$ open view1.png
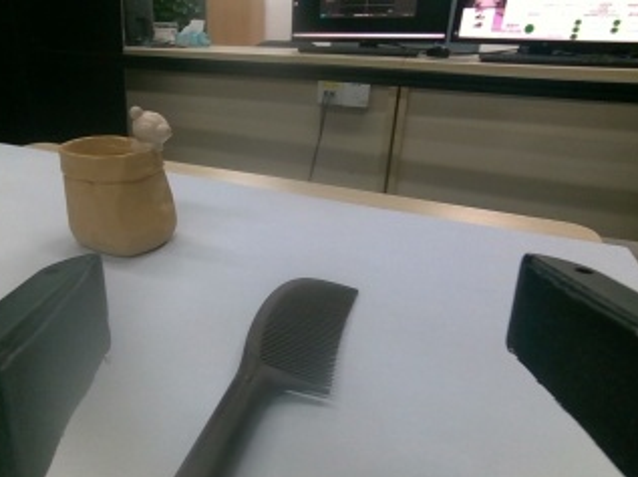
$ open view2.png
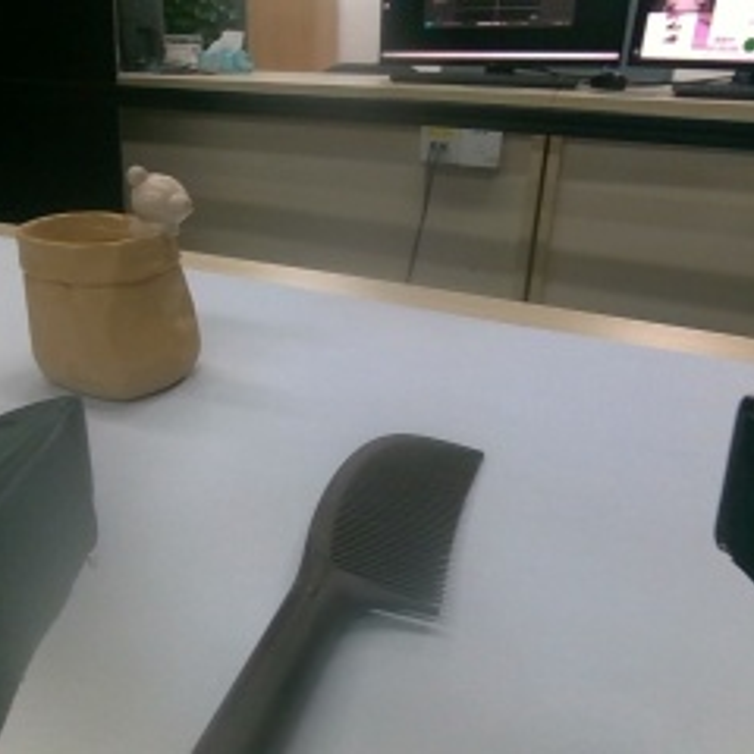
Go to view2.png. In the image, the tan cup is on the left.
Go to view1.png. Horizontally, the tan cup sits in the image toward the left.
